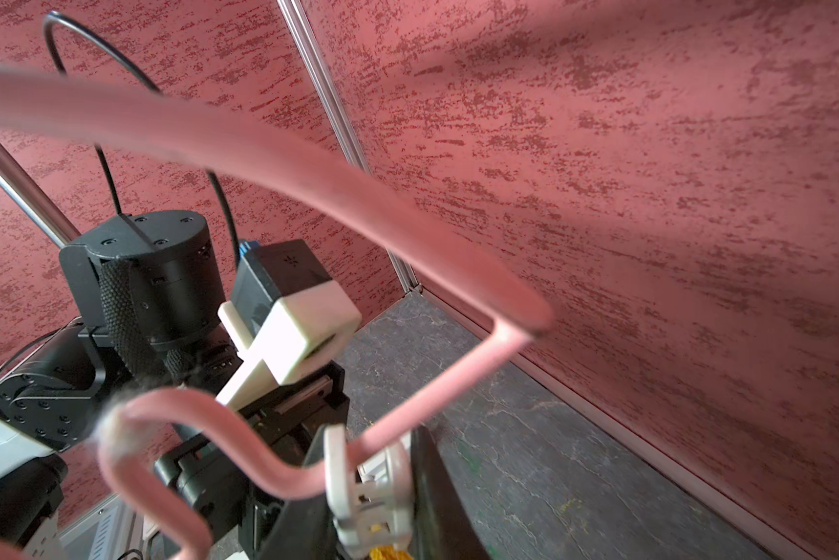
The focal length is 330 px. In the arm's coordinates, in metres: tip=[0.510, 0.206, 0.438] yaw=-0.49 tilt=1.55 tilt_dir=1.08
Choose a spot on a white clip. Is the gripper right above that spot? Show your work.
White clip: at (373, 505)
Going straight down, the gripper lands at: (377, 447)
Gap right in the image ≈ 0.000 m
Gap up in the image ≈ -0.016 m
Image right, in the arm's axes = (cos(yaw), sin(yaw)) = (cos(-0.49), sin(-0.49)) = (0.882, -0.471)
Image up, in the arm's axes = (-sin(yaw), cos(yaw)) = (0.471, 0.882)
Move = gap right × image right + gap up × image up = 0.000 × (0.882, -0.471) + (-0.016) × (0.471, 0.882) = (-0.008, -0.014) m
Goal = tip + move = (0.510, 0.206) + (-0.008, -0.014) = (0.502, 0.192) m
Distance to move = √((-0.008)² + (-0.014)²) = 0.016 m
Lined up (within 0.02 m)? 0.016 < 0.02, so yes
